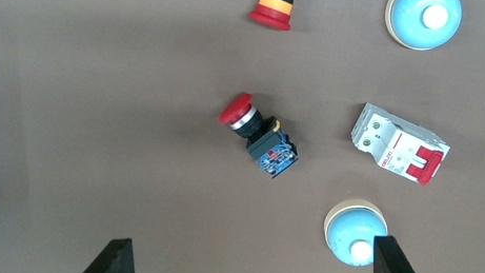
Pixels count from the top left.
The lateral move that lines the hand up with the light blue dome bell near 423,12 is 0.132 meters to the right.
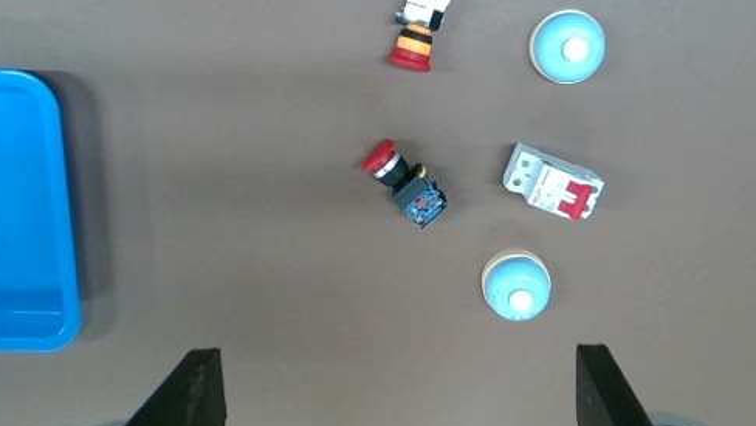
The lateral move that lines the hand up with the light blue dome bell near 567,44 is 0.119 meters to the right.
